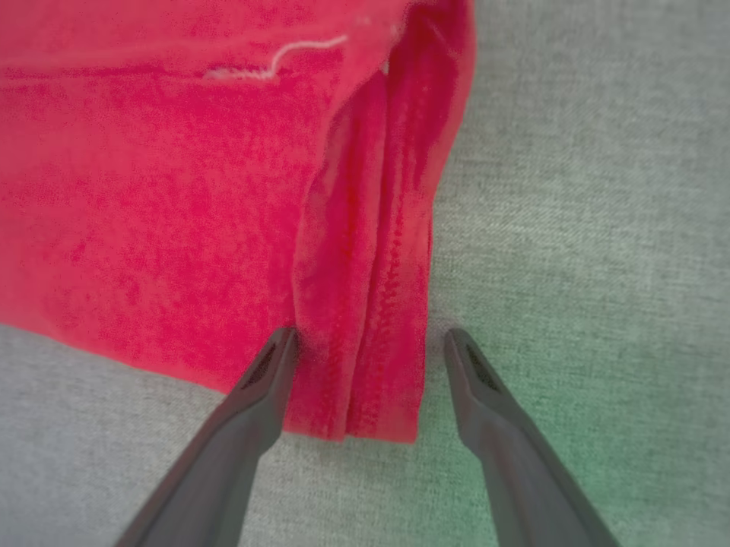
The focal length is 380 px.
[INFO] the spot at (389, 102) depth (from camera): 0.096 m
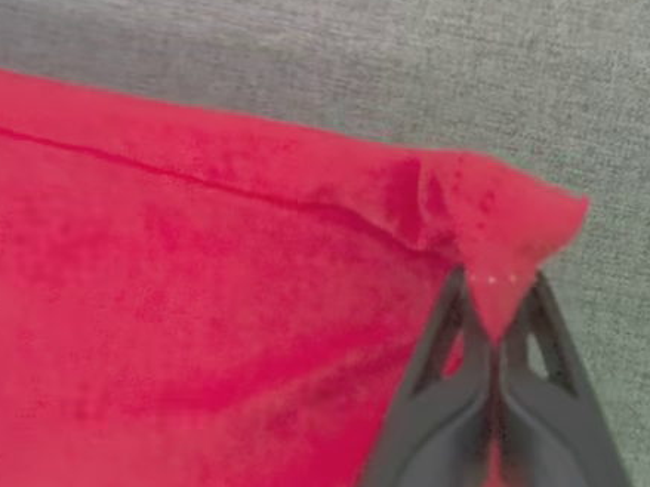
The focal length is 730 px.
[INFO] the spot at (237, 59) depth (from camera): 0.170 m
